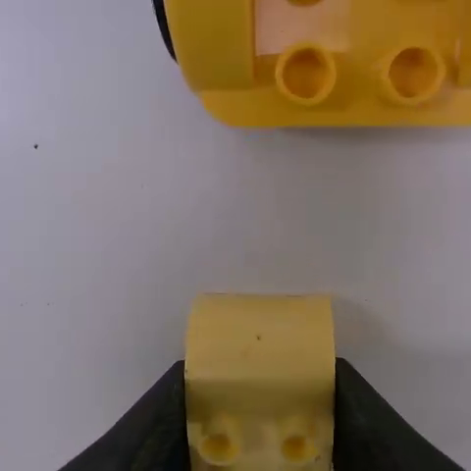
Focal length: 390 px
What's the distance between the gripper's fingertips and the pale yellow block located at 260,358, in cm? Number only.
1.8
